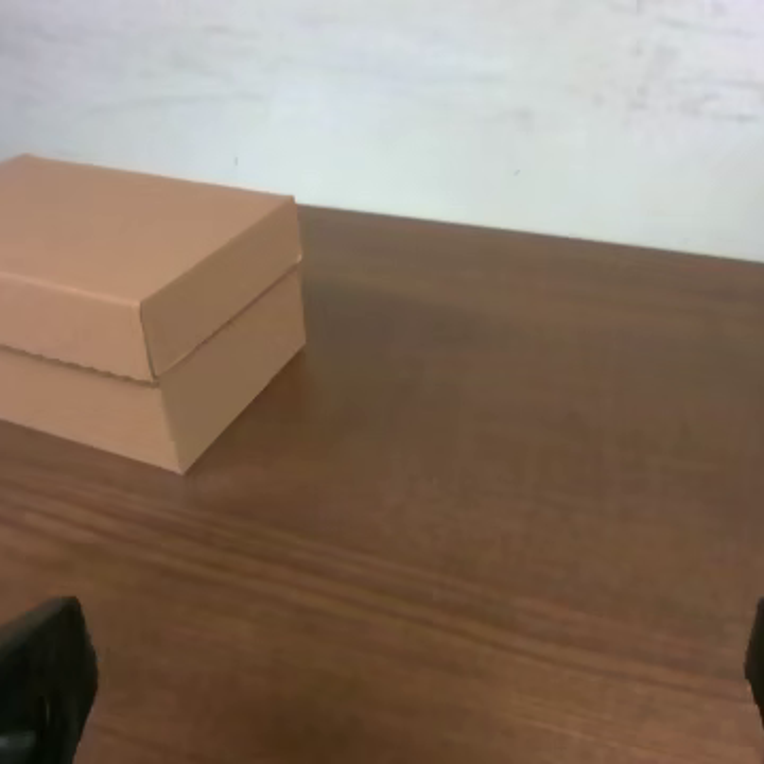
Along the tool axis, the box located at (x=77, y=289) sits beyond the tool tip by 21.2 centimetres.
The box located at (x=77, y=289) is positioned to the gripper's left.
